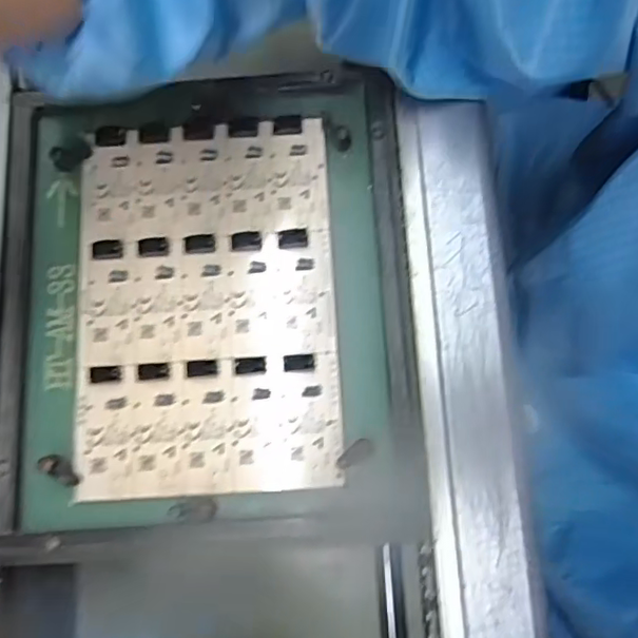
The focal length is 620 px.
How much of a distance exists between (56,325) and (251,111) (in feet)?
0.503

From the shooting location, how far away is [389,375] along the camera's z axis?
30.3 cm

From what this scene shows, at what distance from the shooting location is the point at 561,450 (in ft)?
1.226

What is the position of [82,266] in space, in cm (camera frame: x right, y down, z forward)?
(-12.4, -2.7, 32.8)

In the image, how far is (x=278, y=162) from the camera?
33.8 cm

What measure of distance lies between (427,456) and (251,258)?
0.133 meters

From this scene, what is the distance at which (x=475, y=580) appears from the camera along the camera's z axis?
0.279m

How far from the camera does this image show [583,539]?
13.21 inches

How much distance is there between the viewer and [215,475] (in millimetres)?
302

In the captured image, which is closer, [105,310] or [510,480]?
[510,480]

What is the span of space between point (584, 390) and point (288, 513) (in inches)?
7.16

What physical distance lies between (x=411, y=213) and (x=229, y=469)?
6.30 inches

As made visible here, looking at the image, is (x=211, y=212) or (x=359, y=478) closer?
(x=359, y=478)

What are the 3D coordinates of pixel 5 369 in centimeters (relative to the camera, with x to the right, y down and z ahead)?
(-15.4, 2.5, 30.8)

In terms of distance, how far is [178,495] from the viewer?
0.984ft

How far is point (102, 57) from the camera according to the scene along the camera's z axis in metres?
0.224

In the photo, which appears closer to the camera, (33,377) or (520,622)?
(520,622)

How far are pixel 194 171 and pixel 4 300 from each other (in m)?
0.118

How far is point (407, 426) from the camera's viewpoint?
30.1 centimetres

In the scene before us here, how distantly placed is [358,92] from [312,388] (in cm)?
16.1

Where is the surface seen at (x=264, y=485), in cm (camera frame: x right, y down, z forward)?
(-2.6, 8.1, 30.1)
